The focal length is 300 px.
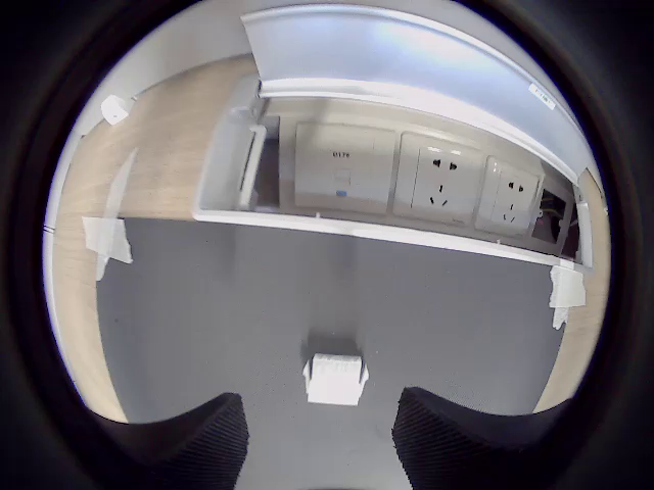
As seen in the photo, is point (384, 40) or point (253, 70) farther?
point (253, 70)

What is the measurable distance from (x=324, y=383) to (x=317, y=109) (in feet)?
0.692

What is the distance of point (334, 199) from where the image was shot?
0.872 feet

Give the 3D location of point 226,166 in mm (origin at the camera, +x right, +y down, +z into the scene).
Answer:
(-61, -51, 154)

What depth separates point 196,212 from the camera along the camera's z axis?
14.5cm

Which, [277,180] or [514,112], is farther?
[277,180]

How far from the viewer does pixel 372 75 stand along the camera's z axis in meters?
0.143

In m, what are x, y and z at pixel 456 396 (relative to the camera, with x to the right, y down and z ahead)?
(0.072, 0.082, 0.126)

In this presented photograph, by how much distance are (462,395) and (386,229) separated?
0.106 metres

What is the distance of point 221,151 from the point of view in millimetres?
153

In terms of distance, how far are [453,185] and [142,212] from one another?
0.258 m

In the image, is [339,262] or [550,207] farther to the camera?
[550,207]

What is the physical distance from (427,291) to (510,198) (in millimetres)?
184

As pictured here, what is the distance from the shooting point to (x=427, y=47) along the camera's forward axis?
0.330ft

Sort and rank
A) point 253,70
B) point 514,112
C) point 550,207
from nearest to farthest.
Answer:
point 514,112 < point 253,70 < point 550,207

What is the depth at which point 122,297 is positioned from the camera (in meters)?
0.144

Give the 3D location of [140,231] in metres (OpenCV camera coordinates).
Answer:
(-0.125, -0.015, 0.147)

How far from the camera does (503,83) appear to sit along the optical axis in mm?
101

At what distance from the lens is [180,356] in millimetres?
137

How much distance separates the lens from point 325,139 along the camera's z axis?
235 mm

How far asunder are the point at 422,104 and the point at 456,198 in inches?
4.61

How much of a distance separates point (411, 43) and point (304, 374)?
18.6 centimetres

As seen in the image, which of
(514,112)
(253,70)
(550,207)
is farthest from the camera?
(550,207)
